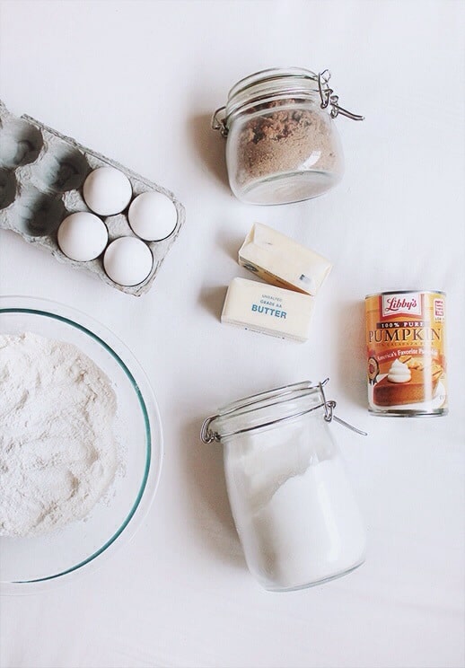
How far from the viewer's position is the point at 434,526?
0.80m

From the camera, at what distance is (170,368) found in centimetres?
78

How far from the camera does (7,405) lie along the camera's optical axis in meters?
0.70

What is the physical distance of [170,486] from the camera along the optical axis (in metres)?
0.78

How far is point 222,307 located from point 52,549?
0.36 meters

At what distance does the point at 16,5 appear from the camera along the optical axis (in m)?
0.78

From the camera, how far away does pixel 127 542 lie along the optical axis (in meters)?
0.77

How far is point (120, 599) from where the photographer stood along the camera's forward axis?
2.55 ft

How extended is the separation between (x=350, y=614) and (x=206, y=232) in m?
0.53

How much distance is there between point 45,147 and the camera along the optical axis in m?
0.71

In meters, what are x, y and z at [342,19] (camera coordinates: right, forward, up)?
(0.15, 0.81, 0.42)

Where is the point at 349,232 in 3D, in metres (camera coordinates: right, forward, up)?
(0.15, 0.80, 0.13)

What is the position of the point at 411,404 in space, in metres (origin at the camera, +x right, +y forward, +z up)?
(0.21, 0.71, -0.08)

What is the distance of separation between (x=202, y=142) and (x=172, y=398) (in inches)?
13.2

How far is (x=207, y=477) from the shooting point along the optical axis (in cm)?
78

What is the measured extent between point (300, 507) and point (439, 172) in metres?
0.48

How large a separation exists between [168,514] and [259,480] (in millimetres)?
158

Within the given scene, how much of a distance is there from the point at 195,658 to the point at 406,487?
0.35 m
